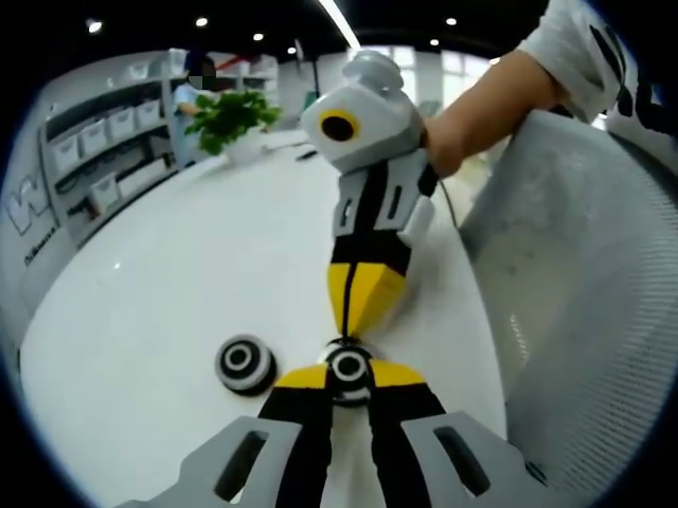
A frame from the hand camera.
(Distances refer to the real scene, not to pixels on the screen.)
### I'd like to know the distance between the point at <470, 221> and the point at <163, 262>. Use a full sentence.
Measured in 3D, the distance from the point at <470, 221> to the point at <163, 262> is 43.1 cm.

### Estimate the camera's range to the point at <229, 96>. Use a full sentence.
The camera's distance to the point at <229, 96> comes out to 53.5 cm.

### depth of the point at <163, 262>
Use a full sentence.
Relative to the camera, the point at <163, 262> sits at a depth of 25.5 cm.

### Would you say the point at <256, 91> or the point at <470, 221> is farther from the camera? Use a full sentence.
As for the point at <256, 91> and the point at <470, 221>, the farther away is the point at <256, 91>.

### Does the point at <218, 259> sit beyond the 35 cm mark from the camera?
No.

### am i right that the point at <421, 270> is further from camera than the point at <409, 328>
Yes.

